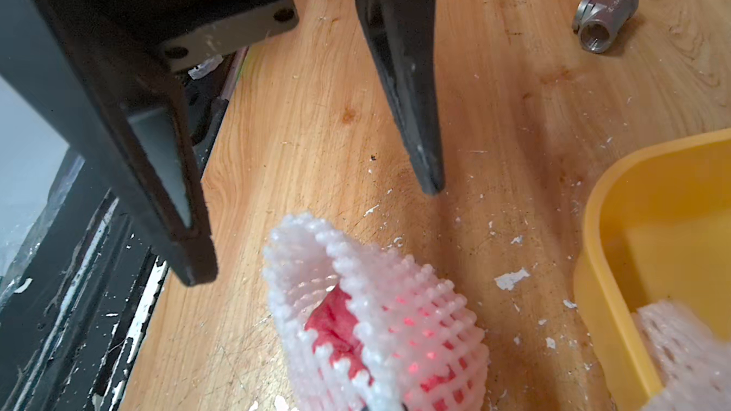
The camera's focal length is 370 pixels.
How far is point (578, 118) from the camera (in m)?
0.270
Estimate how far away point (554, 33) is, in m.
0.312
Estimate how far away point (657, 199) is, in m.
0.198
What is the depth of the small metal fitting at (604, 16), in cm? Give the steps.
Actual size ≈ 3.5 cm
Opposite edges: (582, 0), (620, 27)
Apparent size = sqrt((620 - 582)^2 + (27 - 0)^2) = 47 px
Depth = focal length * actual size / apparent size = 370 * 3.5 / 47 = 27.6 cm
